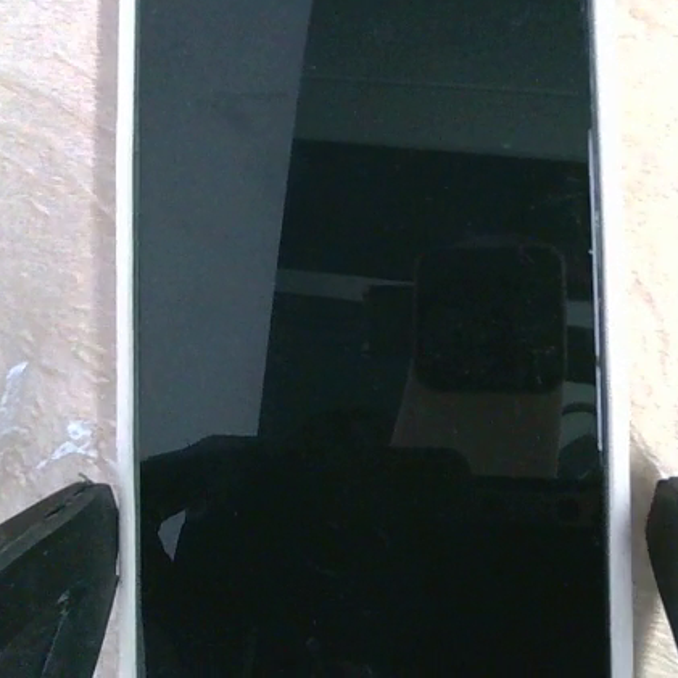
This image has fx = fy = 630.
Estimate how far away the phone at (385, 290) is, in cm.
10.1
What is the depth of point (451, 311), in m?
0.096
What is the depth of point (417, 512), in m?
0.095
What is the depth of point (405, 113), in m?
0.100
